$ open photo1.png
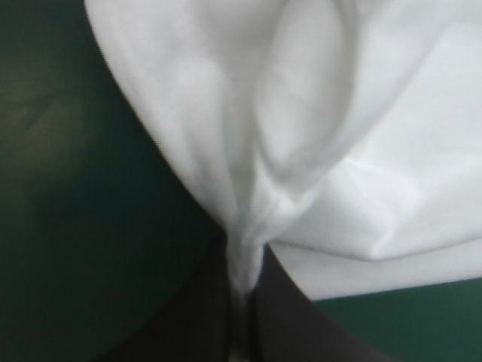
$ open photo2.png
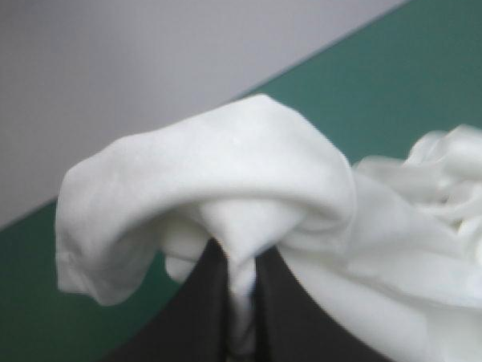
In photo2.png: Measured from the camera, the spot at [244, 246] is 11.0 cm away.
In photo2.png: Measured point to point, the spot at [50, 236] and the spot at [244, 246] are 42.0 cm apart.
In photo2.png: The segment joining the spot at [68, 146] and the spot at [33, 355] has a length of 23.7 cm.
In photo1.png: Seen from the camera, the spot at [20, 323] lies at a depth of 11.5 cm.
